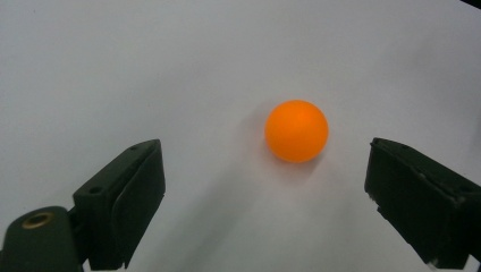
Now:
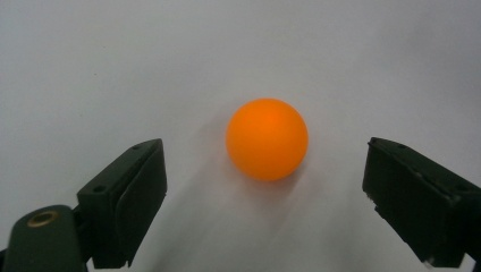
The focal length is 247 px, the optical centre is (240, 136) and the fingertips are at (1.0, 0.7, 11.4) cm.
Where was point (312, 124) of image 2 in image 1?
[329, 125]
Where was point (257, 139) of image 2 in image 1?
[290, 131]
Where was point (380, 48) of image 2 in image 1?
[388, 64]
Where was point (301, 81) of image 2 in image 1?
[321, 88]
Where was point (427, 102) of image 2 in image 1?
[426, 111]
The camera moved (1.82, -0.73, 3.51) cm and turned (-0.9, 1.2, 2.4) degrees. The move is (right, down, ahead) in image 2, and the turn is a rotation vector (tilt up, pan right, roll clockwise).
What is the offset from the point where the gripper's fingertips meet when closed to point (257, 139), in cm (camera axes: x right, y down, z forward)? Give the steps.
In image 1: (290, 131)
Lens distortion: small
With the camera's turn undone = (290, 131) rotated by (0.9, -1.2, -2.4) degrees = (284, 125)
Parallax in x = 284 − 257 = 27 px
Pixels from centre = 284 − 240 = 44 px
Depth = (focal length × move right − pixels from centre × move ahead) / parallax = (247 × 1.82 − 44 × 3.51) / 27 = (449.54 − 154.44) / 27 = 295.1 / 27 = 10.9 cm
Right of the camera = (x − centre x) × depth / focal length = (257 − 240) × 10.9 / 247 = 0.8 cm
Down from the camera = (y − centre y) × depth / focal length = (139 − 136) × 10.9 / 247 = 0.1 cm
From the fingertips = (right, down, depth) − fingertips = (0.8, 0.1, 10.9) − (1.0, 0.7, 11.4) = (-0.2, -0.6, -0.5) cm
Would closing now pinch that exact spot? yes
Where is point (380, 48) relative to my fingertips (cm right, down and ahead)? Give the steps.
In image 1: (388, 64)
Lens distortion: small
With the camera's turn undone = (388, 64) rotated by (0.9, -1.2, -2.4) degrees = (379, 55)
Parallax in y = 55 − 48 = 7 px, too small to triangulate
Depth ≈ 20.0 cm
Right of the camera = (x − centre x) × depth / focal length = (380 − 240) × 20.0 / 247 = 11.3 cm
Down from the camera = (y − centre y) × depth / focal length = (48 − 136) × 20.0 / 247 = -7.1 cm
From the fingertips = (right, down, depth) − fingertips = (11.3, -7.1, 20.0) − (1.0, 0.7, 11.4) = (10.3, -7.8, 8.6) cm
Would closing now pinch that exact spot? no
